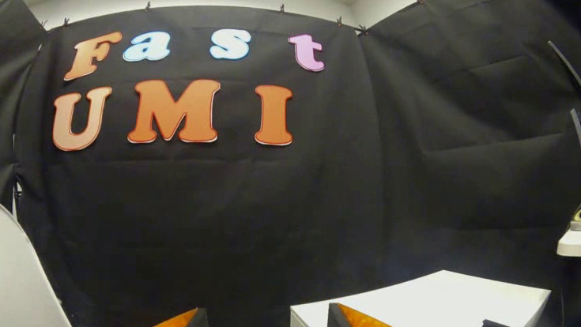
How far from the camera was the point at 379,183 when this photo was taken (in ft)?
4.056

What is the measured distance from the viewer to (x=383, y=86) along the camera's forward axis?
4.363 ft

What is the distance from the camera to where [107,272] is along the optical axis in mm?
840

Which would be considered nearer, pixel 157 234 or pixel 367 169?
pixel 157 234

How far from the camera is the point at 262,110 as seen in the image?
1.123m

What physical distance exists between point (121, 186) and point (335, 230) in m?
0.970

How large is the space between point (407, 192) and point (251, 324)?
102.3 centimetres

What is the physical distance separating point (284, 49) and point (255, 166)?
73.9 cm

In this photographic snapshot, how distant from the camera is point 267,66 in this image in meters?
1.184

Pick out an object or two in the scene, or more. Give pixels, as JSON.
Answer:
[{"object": "white drawer cabinet", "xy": [428, 309]}]

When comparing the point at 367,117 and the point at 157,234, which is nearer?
the point at 157,234

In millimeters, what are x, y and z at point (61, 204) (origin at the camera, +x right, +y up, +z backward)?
(-1050, -153, -834)

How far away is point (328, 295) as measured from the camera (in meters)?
1.066

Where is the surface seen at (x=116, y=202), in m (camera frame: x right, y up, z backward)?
(-0.725, -0.157, -0.898)

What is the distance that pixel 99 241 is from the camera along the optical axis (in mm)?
857

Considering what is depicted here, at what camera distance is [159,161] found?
3.161 ft

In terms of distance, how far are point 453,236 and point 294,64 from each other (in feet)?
3.863
